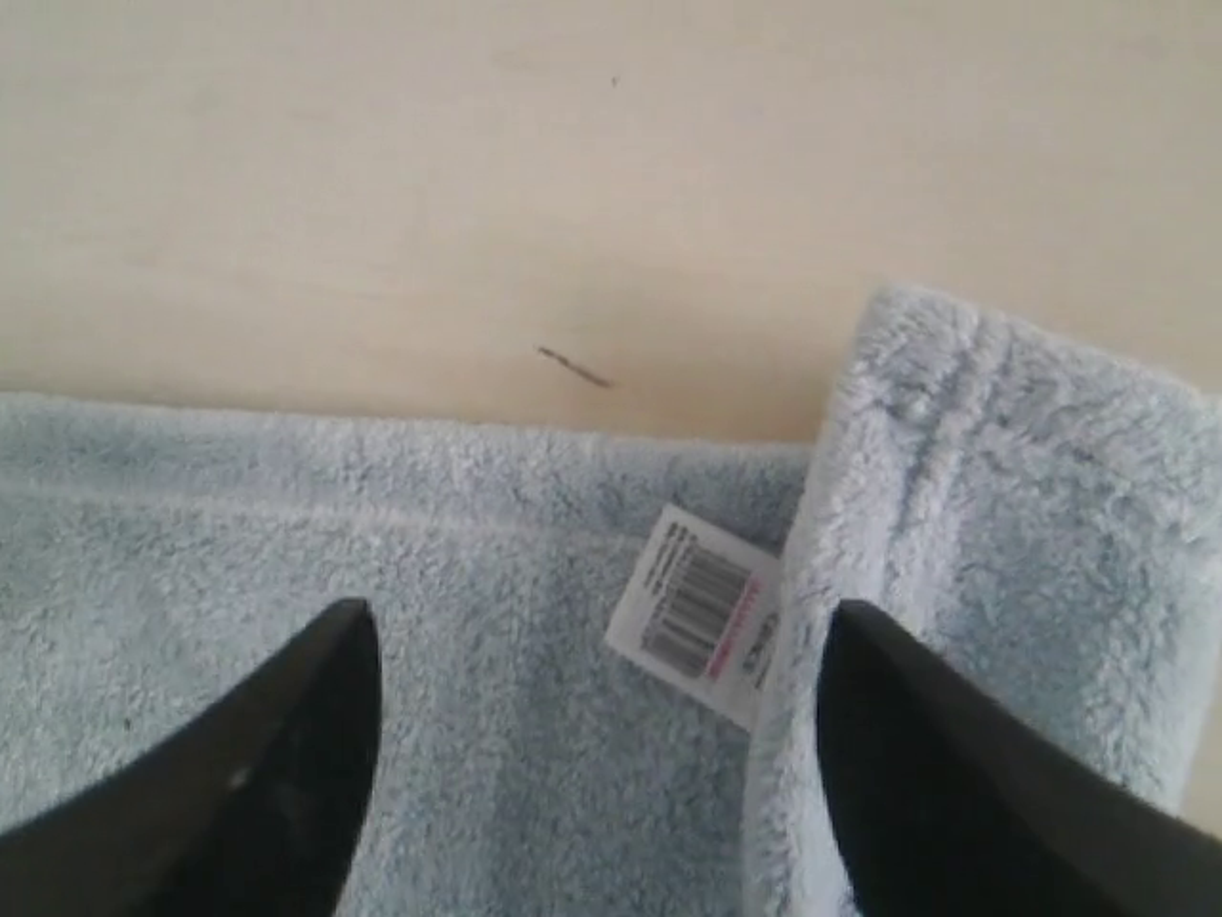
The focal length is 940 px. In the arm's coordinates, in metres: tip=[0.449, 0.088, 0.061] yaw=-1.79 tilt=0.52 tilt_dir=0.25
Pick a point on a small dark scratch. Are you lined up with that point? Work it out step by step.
Small dark scratch: at (545, 352)
Spot straight below the gripper: (681, 619)
Error right in the image ≈ -0.029 m
Error up in the image ≈ 0.053 m
Image right, in the arm's axes = (cos(yaw), sin(yaw)) = (cos(-1.79), sin(-1.79)) = (-0.217, -0.976)
Image up, in the arm's axes = (-sin(yaw), cos(yaw)) = (0.976, -0.217)
Move = error right × image right + error up × image up = -0.029 × (-0.217, -0.976) + 0.053 × (0.976, -0.217) = (0.058, 0.017) m
Goal = tip + move = (0.449, 0.088) + (0.058, 0.017) = (0.507, 0.105) m
Length of the move = √(0.058² + 0.017²) = 0.060 m
Lined up (within 0.02 m)? 0.060 ≥ 0.02, so no
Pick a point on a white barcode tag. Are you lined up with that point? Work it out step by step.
White barcode tag: at (694, 619)
Spot straight below the gripper: (681, 619)
Error right in the image ≈ 0.003 m
Error up in the image ≈ 0.001 m
Image right, in the arm's axes = (cos(yaw), sin(yaw)) = (cos(-1.79), sin(-1.79)) = (-0.217, -0.976)
Image up, in the arm's axes = (-sin(yaw), cos(yaw)) = (0.976, -0.217)
Move = error right × image right + error up × image up = 0.003 × (-0.217, -0.976) + 0.001 × (0.976, -0.217) = (0.000, -0.003) m
Goal = tip + move = (0.449, 0.088) + (0.000, -0.003) = (0.449, 0.085) m
Length of the move = √(0.000² + (-0.003)²) = 0.003 m
Lined up (within 0.02 m)? 0.003 < 0.02, so yes
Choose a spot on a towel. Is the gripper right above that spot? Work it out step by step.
Towel: at (128, 581)
Spot straight below the gripper: (681, 619)
Error right in the image ≈ -0.123 m
Error up in the image ≈ 0.004 m
Image right, in the arm's axes = (cos(yaw), sin(yaw)) = (cos(-1.79), sin(-1.79)) = (-0.217, -0.976)
Image up, in the arm's axes = (-sin(yaw), cos(yaw)) = (0.976, -0.217)
Move = error right × image right + error up × image up = -0.123 × (-0.217, -0.976) + 0.004 × (0.976, -0.217) = (0.031, 0.119) m
Goal = tip + move = (0.449, 0.088) + (0.031, 0.119) = (0.480, 0.207) m
Length of the move = √(0.031² + 0.119²) = 0.123 m
Lined up (within 0.02 m)? 0.123 ≥ 0.02, so no
